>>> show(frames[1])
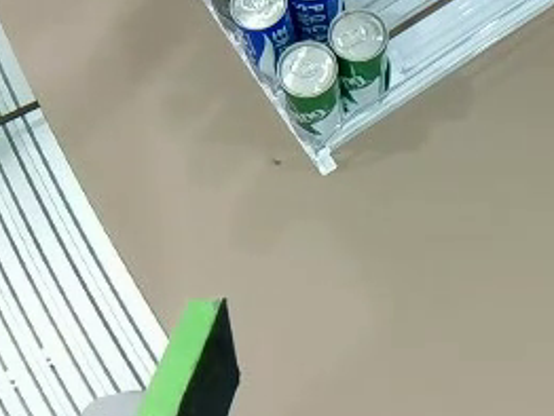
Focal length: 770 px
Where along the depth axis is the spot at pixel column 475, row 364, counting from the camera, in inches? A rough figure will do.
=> Approx. 28 inches.
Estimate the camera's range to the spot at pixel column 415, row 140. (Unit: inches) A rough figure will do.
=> Approx. 30 inches.
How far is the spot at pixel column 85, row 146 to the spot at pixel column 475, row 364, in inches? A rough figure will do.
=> Approx. 18 inches.
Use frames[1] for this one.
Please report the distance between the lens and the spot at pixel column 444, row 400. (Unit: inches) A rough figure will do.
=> Approx. 28 inches.
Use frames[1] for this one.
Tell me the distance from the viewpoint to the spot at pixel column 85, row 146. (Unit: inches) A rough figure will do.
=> Approx. 32 inches.
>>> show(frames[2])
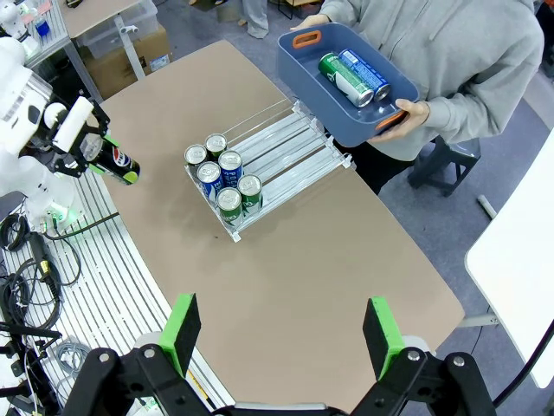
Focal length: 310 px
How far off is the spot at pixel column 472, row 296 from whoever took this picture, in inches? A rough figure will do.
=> Approx. 64 inches.
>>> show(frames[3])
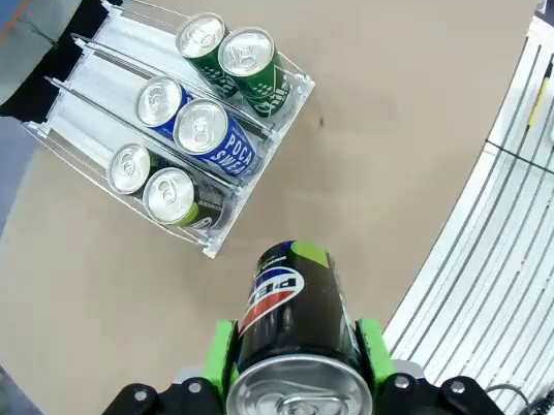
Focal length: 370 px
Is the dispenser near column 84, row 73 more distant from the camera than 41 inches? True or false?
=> False.
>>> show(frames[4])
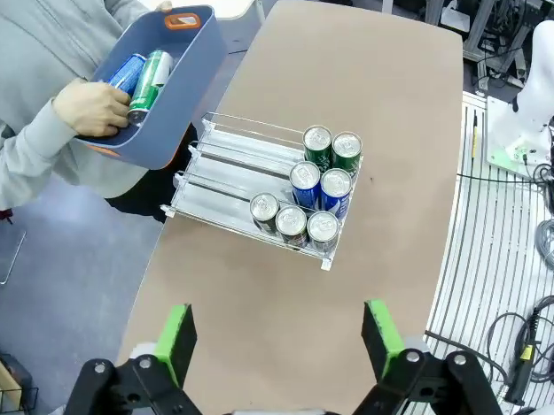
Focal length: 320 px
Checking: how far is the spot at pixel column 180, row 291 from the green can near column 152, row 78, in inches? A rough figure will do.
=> Approx. 17 inches.
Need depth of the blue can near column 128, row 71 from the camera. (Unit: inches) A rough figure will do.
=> Approx. 19 inches.
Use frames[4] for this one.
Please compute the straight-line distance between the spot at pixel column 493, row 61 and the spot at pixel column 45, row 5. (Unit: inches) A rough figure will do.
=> Approx. 88 inches.
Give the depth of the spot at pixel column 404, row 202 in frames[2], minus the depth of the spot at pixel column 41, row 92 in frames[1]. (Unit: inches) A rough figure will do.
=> 39 inches.
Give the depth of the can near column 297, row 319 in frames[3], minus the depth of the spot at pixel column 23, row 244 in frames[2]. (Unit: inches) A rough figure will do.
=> -28 inches.
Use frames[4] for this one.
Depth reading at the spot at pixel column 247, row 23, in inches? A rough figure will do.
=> Approx. 84 inches.
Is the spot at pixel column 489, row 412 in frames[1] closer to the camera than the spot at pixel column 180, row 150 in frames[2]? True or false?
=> True.
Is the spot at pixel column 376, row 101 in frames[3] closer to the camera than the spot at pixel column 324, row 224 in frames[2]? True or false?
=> True.
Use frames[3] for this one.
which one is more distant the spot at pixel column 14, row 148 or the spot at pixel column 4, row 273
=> The spot at pixel column 14, row 148.
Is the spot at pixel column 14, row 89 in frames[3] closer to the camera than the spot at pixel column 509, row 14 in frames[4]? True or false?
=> True.
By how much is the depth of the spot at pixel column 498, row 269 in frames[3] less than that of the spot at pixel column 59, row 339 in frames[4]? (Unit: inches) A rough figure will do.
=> 41 inches.
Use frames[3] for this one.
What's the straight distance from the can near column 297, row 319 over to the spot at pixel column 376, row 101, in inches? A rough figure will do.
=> Approx. 15 inches.
